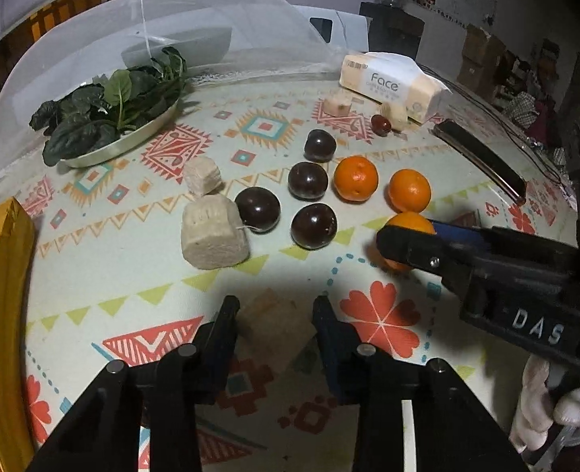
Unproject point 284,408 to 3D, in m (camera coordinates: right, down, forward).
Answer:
(-0.002, 0.084, 0.099)

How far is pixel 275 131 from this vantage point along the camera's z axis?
230mm

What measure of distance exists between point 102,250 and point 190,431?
0.151 meters

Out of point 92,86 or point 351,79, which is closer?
point 92,86

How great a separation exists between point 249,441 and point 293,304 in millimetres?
79

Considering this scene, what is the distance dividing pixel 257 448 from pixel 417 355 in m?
0.100

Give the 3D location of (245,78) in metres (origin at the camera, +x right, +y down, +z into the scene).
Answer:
(-0.062, -0.230, 0.304)

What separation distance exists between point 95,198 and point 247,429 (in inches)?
8.35

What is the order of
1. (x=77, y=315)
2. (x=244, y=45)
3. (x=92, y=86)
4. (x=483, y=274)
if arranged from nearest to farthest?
(x=483, y=274) → (x=77, y=315) → (x=92, y=86) → (x=244, y=45)

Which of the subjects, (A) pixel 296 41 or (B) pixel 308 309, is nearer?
(B) pixel 308 309

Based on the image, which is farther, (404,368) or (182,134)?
(182,134)

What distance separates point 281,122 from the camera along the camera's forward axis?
0.242m

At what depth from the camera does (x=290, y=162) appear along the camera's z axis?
20.3cm

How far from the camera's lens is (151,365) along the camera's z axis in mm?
67

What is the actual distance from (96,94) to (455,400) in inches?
13.35

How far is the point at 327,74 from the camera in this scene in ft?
1.076

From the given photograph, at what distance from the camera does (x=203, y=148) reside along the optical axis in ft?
0.684

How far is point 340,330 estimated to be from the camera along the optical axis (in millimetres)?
91

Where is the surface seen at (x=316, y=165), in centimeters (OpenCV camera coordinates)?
(1.9, -4.9, 16.8)

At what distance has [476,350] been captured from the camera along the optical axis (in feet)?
0.386

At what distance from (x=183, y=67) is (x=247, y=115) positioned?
0.120 meters

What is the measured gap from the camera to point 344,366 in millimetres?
74

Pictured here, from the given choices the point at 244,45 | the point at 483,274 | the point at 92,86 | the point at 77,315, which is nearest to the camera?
the point at 483,274
